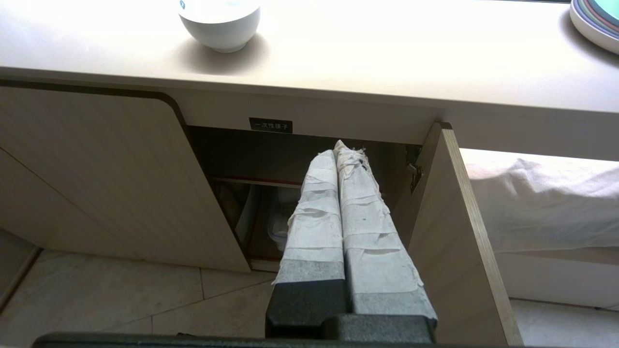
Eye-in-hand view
Looking at pixel <63, 219> and the swung-open door at pixel <449, 231>, the camera sits closer to the swung-open door at pixel <449, 231>.
Pixel <209, 267> sits 115.3 cm from the camera.
The distance from the camera to pixel <175, 99> is 47.2 cm.
Between the swung-open door at pixel <449, 231> and pixel <175, 99>, the distance is 43.8 cm.
Comparing pixel <110, 245> with pixel <446, 14>, the object at greater depth is pixel <110, 245>.
Taking depth into account, pixel <446, 14> and pixel <245, 164> are 58.9 cm apart.
The actual distance between pixel <110, 245> and pixel <262, 222> is close to 52.1 cm.
Between pixel <262, 222> and pixel <245, 164>, the lens is nearest to pixel <245, 164>.
